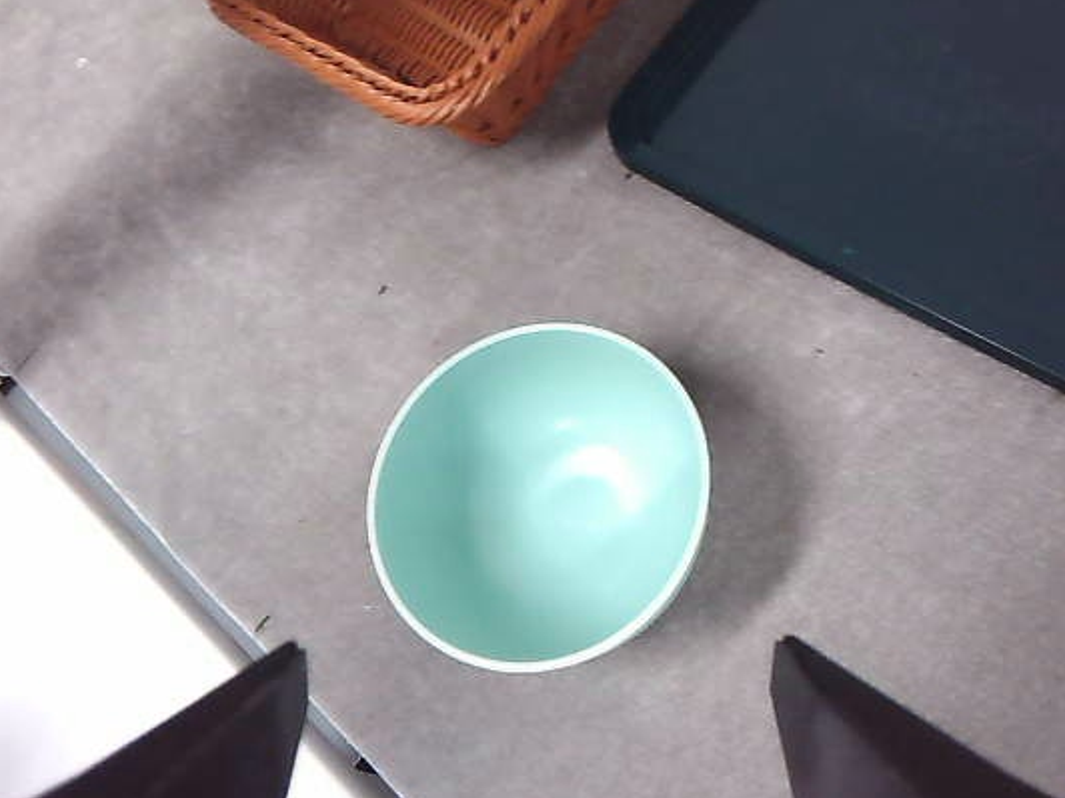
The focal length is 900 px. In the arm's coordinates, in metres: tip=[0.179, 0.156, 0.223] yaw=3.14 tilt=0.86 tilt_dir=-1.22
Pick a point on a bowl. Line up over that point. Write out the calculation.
Bowl: at (539, 497)
Where the gripper would land: (765, 780)
Gap right in the image ≈ -0.074 m
Gap up in the image ≈ 0.104 m
Image right, in the arm's axes = (cos(yaw), sin(yaw)) = (cos(3.14), sin(3.14)) = (-1.000, 0.002)
Image up, in the arm's axes = (-sin(yaw), cos(yaw)) = (-0.002, -1.000)
Move = gap right · image right + gap up · image up = -0.074 · (-1.000, 0.002) + 0.104 · (-0.002, -1.000) = (0.074, -0.104) m
New position = tip + move = (0.179, 0.156) + (0.074, -0.104) = (0.253, 0.052) m
Length of the move = √(0.074² + (-0.104)²) = 0.128 m
Lined up before the move (within 0.02 m)? 0.128 ≥ 0.02, so no
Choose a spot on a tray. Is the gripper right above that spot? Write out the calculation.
Tray: at (925, 159)
Where the gripper would land: (765, 780)
Gap right in the image ≈ 0.083 m
Gap up in the image ≈ 0.221 m
Image right, in the arm's axes = (cos(yaw), sin(yaw)) = (cos(3.14), sin(3.14)) = (-1.000, 0.002)
Image up, in the arm's axes = (-sin(yaw), cos(yaw)) = (-0.002, -1.000)
Move = gap right · image right + gap up · image up = 0.083 · (-1.000, 0.002) + 0.221 · (-0.002, -1.000) = (-0.083, -0.221) m
New position = tip + move = (0.179, 0.156) + (-0.083, -0.221) = (0.096, -0.065) m
Length of the move = √((-0.083)² + (-0.221)²) = 0.236 m
Lined up (within 0.02 m)? 0.236 ≥ 0.02, so no
